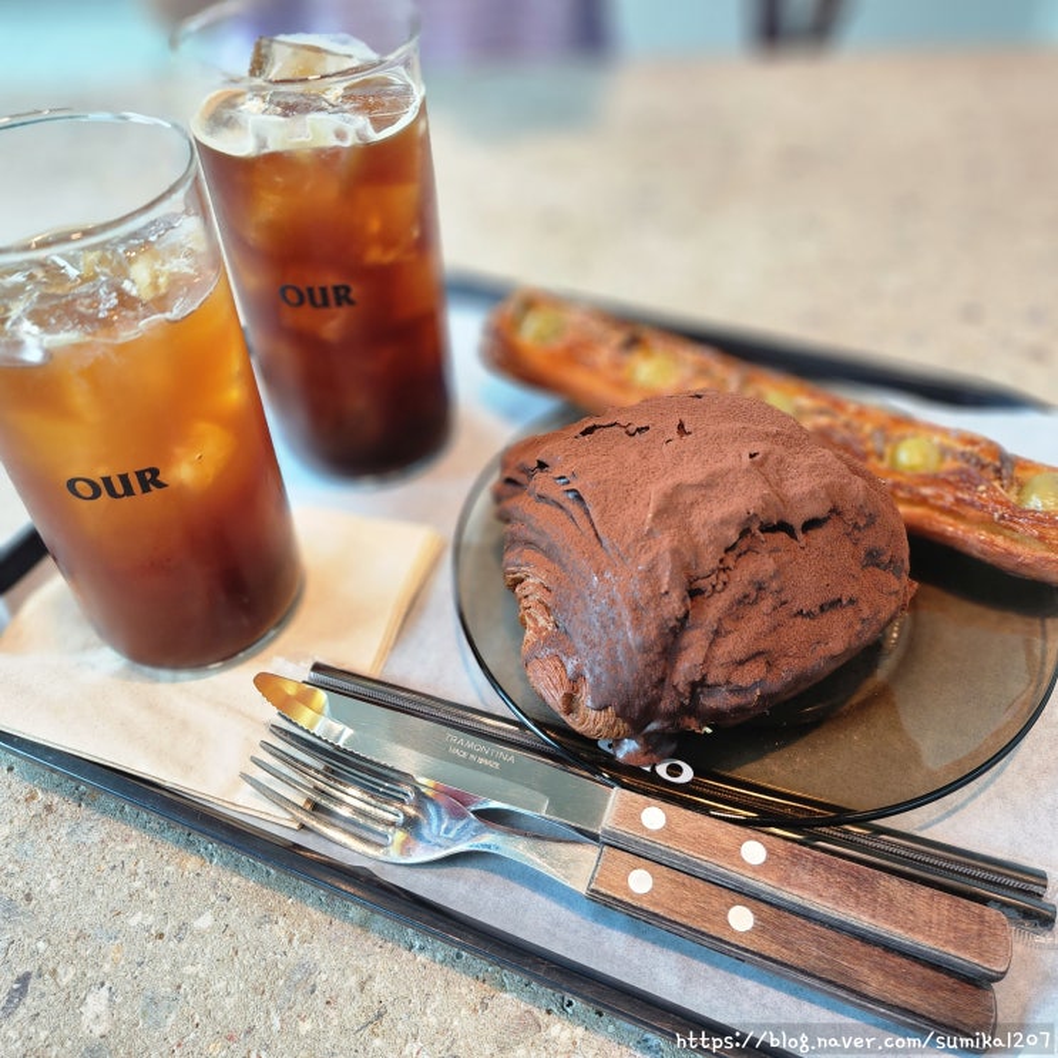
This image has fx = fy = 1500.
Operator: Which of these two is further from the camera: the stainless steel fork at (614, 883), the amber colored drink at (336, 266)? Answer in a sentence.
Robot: That's the amber colored drink.
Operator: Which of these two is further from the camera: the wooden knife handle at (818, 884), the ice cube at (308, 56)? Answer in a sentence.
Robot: That's the ice cube.
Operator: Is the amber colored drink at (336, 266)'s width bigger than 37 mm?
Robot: Yep.
